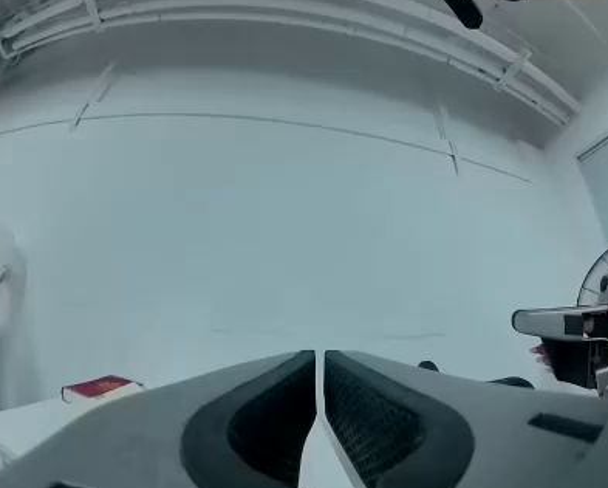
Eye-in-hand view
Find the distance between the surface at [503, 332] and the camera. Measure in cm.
98.6 cm.
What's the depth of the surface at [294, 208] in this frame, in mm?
1041 mm.
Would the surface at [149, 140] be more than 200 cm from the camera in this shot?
No.
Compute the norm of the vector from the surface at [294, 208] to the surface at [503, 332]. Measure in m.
1.294 m.
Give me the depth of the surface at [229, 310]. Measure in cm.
87.8 cm.
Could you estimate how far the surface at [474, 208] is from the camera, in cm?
119.3 cm.
